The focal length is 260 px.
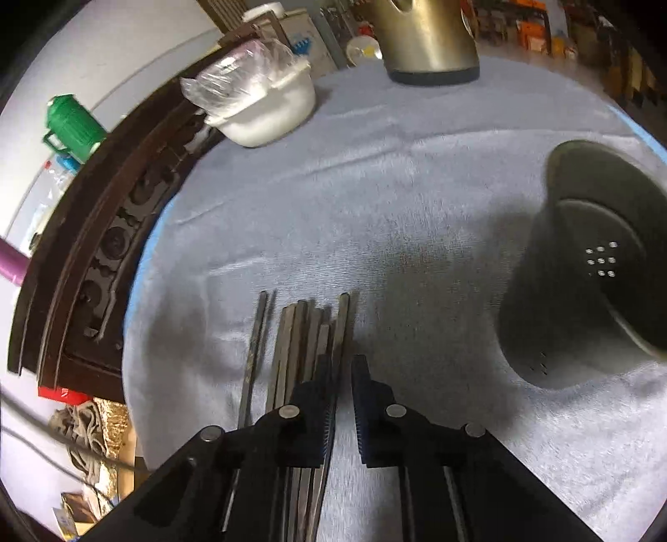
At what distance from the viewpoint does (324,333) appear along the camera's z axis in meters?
0.163

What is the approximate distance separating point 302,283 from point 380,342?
0.245ft

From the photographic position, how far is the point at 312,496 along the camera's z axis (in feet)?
0.386

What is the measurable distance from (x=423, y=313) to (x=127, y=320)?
1.278ft

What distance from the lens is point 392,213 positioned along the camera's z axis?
0.187 m

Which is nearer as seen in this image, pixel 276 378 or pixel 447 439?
pixel 447 439

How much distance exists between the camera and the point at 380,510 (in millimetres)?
107

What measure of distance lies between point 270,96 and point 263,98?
10 millimetres

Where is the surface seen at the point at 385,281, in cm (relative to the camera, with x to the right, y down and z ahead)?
(3.2, -0.8, 16.6)

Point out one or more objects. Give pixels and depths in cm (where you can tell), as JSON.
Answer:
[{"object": "perforated holder", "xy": [592, 267]}, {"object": "grey cloth", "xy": [375, 200], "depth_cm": 19.8}, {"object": "loose chopsticks", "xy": [300, 342], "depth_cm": 16.2}]

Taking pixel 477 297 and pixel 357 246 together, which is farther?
pixel 357 246

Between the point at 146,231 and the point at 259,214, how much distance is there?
29.5cm

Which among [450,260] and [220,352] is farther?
[220,352]

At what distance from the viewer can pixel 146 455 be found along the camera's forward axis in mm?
183

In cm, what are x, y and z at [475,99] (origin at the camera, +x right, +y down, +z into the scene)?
(17.3, -24.6, 21.8)

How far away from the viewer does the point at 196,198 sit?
13.24 inches

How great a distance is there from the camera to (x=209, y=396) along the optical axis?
180mm

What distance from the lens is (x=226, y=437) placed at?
68mm
